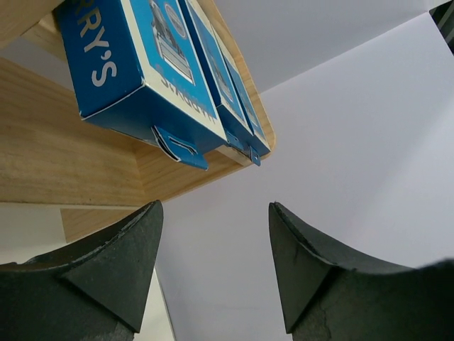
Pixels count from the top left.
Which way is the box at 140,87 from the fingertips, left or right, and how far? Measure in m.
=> left: 0.030 meters
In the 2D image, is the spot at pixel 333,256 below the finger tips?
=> yes
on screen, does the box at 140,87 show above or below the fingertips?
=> above
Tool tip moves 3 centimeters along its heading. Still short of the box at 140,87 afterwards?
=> no
